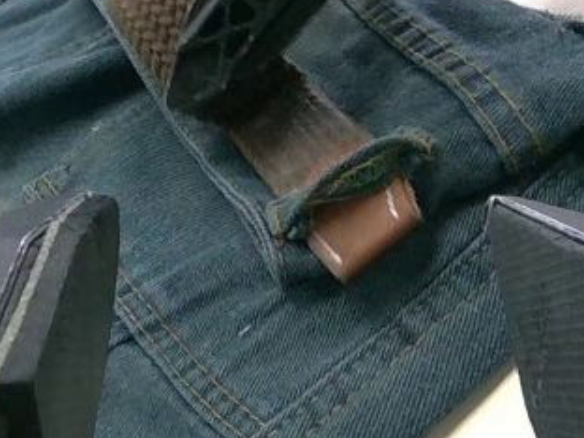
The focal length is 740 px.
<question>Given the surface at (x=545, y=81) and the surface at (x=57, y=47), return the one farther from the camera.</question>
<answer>the surface at (x=57, y=47)</answer>
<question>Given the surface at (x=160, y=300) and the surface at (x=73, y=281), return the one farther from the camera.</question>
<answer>the surface at (x=160, y=300)</answer>
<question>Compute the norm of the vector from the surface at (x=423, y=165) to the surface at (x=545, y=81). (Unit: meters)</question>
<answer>0.045 m</answer>
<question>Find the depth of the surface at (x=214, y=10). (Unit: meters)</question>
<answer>0.210 m</answer>
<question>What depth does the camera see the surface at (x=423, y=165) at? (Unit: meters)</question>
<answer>0.208 m</answer>
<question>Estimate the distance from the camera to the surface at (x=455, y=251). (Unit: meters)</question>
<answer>0.207 m</answer>
